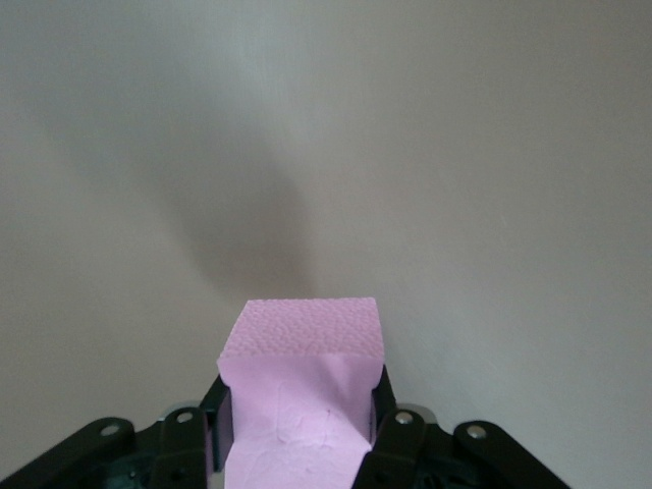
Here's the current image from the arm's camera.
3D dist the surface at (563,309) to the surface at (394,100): 20 cm.
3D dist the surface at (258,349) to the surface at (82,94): 23 cm.
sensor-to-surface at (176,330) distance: 28 cm.
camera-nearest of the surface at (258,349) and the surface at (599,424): The surface at (258,349).
